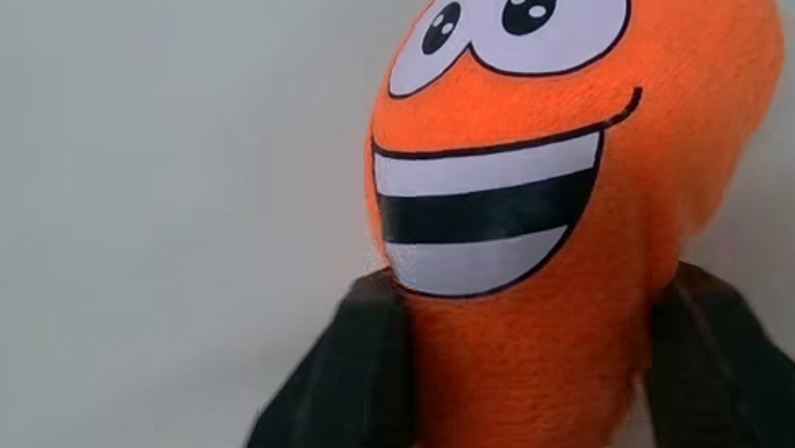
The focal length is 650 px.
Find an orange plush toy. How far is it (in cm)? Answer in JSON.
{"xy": [576, 94], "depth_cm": 8.4}
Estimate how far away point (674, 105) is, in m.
0.09
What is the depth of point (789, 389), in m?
0.07
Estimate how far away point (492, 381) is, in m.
0.08
